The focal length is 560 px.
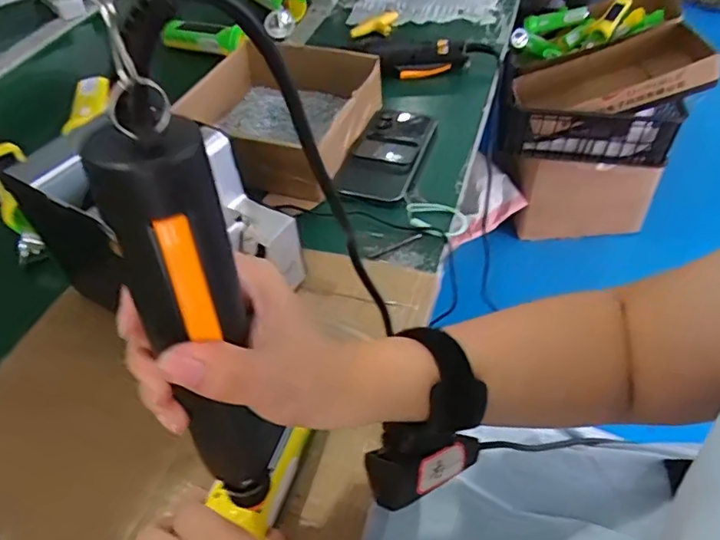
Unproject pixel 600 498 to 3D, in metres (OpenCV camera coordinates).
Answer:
(0.182, 0.173, 0.419)

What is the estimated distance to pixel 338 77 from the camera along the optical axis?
68.7 centimetres

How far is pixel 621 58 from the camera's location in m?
1.384

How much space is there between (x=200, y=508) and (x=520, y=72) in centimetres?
133.6

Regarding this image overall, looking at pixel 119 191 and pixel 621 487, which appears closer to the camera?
pixel 119 191

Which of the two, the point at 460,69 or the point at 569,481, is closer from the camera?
the point at 569,481

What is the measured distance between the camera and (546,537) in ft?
1.316

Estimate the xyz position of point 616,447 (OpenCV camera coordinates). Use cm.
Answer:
(20.4, 14.1, 44.0)

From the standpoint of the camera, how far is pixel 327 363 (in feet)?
0.871

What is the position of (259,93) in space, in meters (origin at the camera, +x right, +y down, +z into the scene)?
(-0.131, -0.230, 0.721)

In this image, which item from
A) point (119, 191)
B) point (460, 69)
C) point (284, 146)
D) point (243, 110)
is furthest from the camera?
point (460, 69)

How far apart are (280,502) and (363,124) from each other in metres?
0.426

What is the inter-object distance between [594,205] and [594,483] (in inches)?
44.36

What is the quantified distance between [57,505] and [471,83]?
667mm

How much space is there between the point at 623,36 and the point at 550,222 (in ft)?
1.608

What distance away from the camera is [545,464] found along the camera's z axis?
0.434 m

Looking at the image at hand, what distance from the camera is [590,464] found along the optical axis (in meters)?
0.430

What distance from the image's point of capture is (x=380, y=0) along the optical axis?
3.002ft

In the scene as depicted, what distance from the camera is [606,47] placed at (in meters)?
1.351

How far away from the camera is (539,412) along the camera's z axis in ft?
1.104

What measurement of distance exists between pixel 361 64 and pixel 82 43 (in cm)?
59.9

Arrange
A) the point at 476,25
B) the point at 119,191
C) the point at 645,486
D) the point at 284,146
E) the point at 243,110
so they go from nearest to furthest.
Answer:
the point at 119,191 < the point at 645,486 < the point at 284,146 < the point at 243,110 < the point at 476,25

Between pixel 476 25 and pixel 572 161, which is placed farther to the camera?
pixel 572 161
